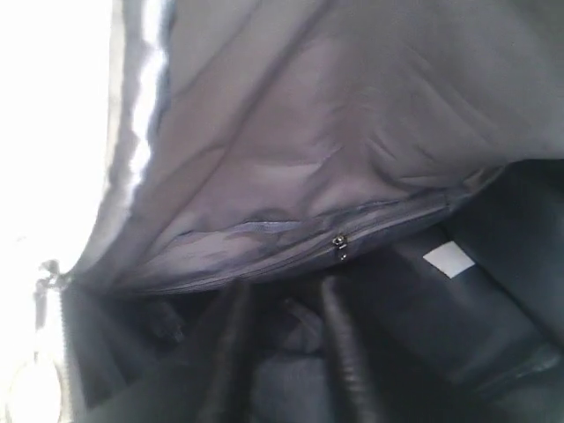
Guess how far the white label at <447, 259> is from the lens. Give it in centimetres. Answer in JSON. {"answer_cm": 35.0}
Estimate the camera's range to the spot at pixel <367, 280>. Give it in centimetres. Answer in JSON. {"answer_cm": 33.8}
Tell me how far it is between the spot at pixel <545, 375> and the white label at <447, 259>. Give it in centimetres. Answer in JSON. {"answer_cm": 10.0}
